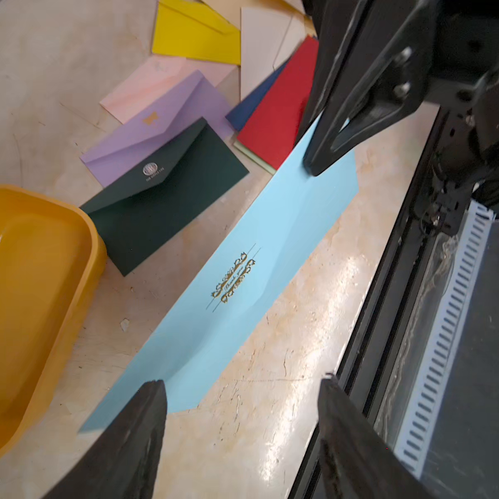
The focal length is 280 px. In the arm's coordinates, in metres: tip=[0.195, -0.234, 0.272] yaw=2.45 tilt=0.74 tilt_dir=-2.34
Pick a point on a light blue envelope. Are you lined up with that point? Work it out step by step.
Light blue envelope: pixel (217, 312)
Spot straight below the gripper: (226, 359)
Offset right in the image ≈ -0.007 m
Offset up in the image ≈ 0.028 m
Image right, in the arm's axes = (cos(yaw), sin(yaw)) = (cos(2.45), sin(2.45)) = (-0.770, 0.638)
Image up, in the arm's axes = (-sin(yaw), cos(yaw)) = (-0.638, -0.770)
Move = offset right · image right + offset up · image up = -0.007 · (-0.770, 0.638) + 0.028 · (-0.638, -0.770) = (-0.012, -0.026) m
Target = tip + move = (0.195, -0.234) + (-0.012, -0.026) = (0.183, -0.260) m
Length of the move = √((-0.012)² + (-0.026)²) = 0.029 m
Lined up (within 0.02 m)? 0.029 ≥ 0.02, so no
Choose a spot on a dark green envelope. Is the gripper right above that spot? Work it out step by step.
Dark green envelope: pixel (159, 196)
Spot straight below the gripper: (226, 359)
Offset right in the image ≈ -0.089 m
Offset up in the image ≈ 0.183 m
Image right, in the arm's axes = (cos(yaw), sin(yaw)) = (cos(2.45), sin(2.45)) = (-0.770, 0.638)
Image up, in the arm's axes = (-sin(yaw), cos(yaw)) = (-0.638, -0.770)
Move = offset right · image right + offset up · image up = -0.089 · (-0.770, 0.638) + 0.183 · (-0.638, -0.770) = (-0.048, -0.198) m
Target = tip + move = (0.195, -0.234) + (-0.048, -0.198) = (0.147, -0.432) m
Length of the move = √((-0.048)² + (-0.198)²) = 0.204 m
Lined up (within 0.02 m)? 0.204 ≥ 0.02, so no
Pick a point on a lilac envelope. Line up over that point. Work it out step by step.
Lilac envelope: pixel (192, 101)
Spot straight below the gripper: (226, 359)
Offset right in the image ≈ -0.048 m
Offset up in the image ≈ 0.332 m
Image right, in the arm's axes = (cos(yaw), sin(yaw)) = (cos(2.45), sin(2.45)) = (-0.770, 0.638)
Image up, in the arm's axes = (-sin(yaw), cos(yaw)) = (-0.638, -0.770)
Move = offset right · image right + offset up · image up = -0.048 · (-0.770, 0.638) + 0.332 · (-0.638, -0.770) = (-0.175, -0.286) m
Target = tip + move = (0.195, -0.234) + (-0.175, -0.286) = (0.020, -0.520) m
Length of the move = √((-0.175)² + (-0.286)²) = 0.335 m
Lined up before the move (within 0.02 m)? 0.335 ≥ 0.02, so no
